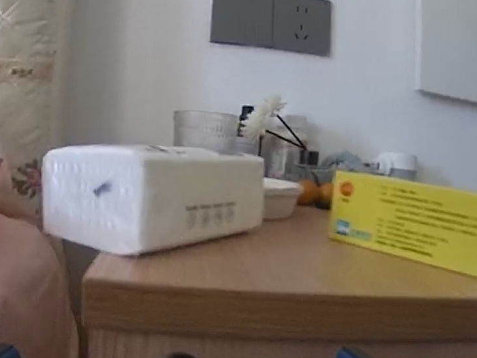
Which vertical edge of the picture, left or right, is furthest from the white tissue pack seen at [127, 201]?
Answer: Right.
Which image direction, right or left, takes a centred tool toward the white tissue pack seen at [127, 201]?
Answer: Left.
